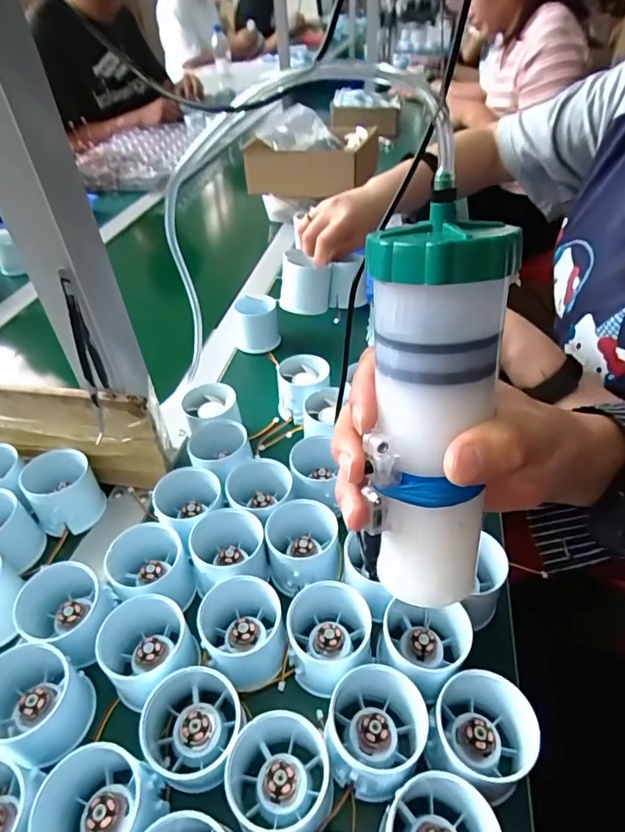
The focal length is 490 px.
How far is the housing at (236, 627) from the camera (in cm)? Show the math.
Opposite edges: (242, 575), (242, 692)
Real size ~ 7.7 cm
Size in the image = 692 - 575 = 117 px
Distance = focal length * real size / size in the image = 490 * 7.7 / 117 = 32.2 cm
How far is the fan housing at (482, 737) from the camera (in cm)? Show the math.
Opposite edges: (436, 702), (534, 765)
Real size ~ 6.5 cm
Size in the image = sqrt((534 - 436)**2 + (765 - 702)**2) = 117 px
Distance = focal length * real size / size in the image = 490 * 6.5 / 117 = 27.2 cm
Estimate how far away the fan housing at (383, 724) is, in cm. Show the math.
Opposite edges: (376, 663), (376, 803)
Real size ~ 7.8 cm
Size in the image = 803 - 663 = 140 px
Distance = focal length * real size / size in the image = 490 * 7.8 / 140 = 27.3 cm
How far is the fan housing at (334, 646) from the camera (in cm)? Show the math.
Opposite edges: (328, 580), (328, 699)
Real size ~ 7.7 cm
Size in the image = 699 - 580 = 119 px
Distance = focal length * real size / size in the image = 490 * 7.7 / 119 = 31.7 cm
